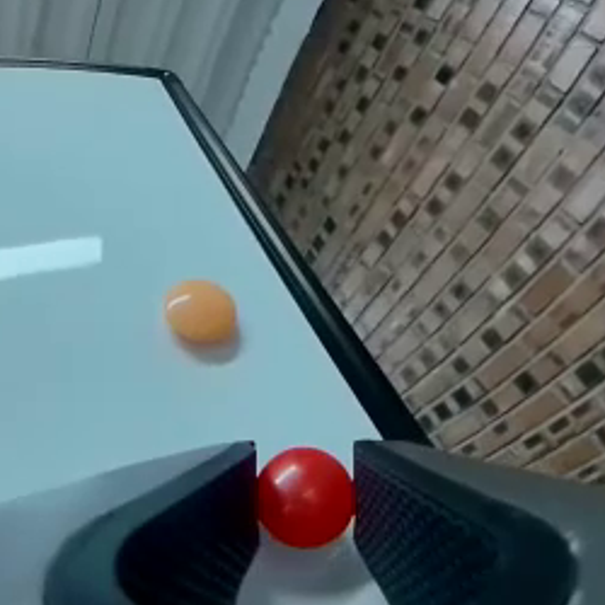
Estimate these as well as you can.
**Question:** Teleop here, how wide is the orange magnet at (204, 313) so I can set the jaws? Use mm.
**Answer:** 28

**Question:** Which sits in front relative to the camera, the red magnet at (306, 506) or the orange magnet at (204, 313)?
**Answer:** red magnet

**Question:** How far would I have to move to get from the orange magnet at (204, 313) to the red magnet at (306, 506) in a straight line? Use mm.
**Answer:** 80

